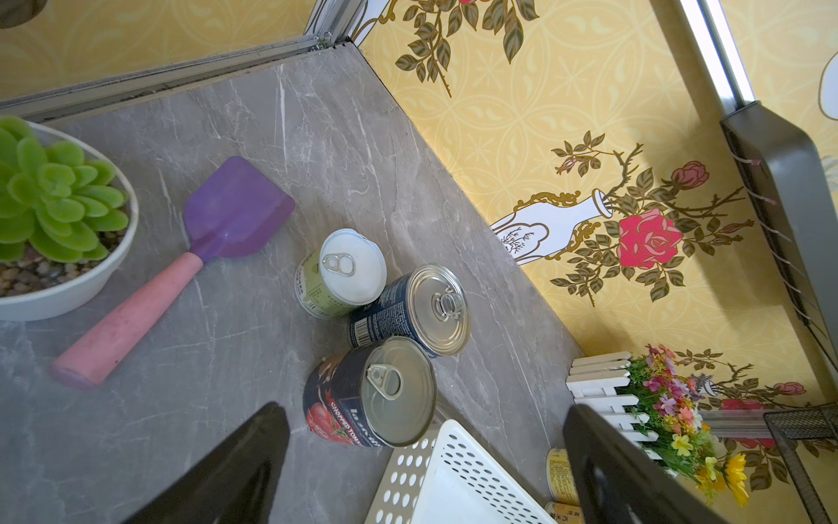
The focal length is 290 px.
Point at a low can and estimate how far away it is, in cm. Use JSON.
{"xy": [341, 275], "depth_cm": 28.3}
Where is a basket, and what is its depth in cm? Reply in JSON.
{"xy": [443, 483], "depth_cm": 34.2}
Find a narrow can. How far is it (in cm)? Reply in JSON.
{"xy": [371, 390], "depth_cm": 21.3}
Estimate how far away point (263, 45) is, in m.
0.443
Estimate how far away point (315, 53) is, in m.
0.457
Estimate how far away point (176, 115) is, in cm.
28.6
